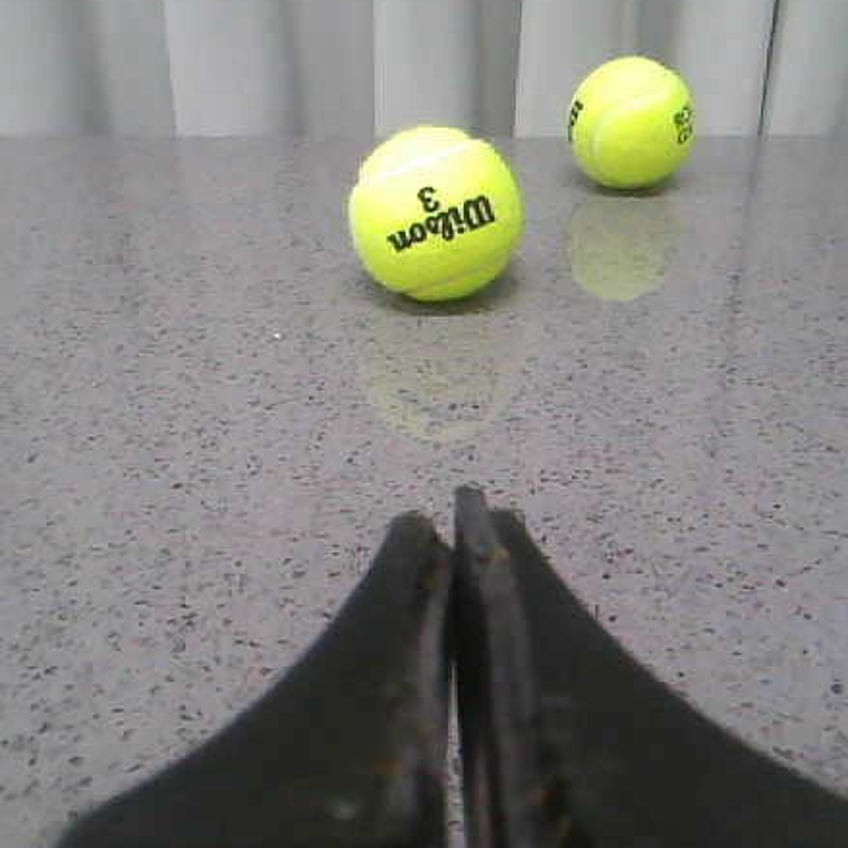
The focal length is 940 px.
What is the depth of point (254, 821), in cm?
5.7
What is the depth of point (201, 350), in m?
0.351
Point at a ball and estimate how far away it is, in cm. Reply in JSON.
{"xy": [435, 213], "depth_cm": 35.1}
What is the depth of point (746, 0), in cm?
59.6
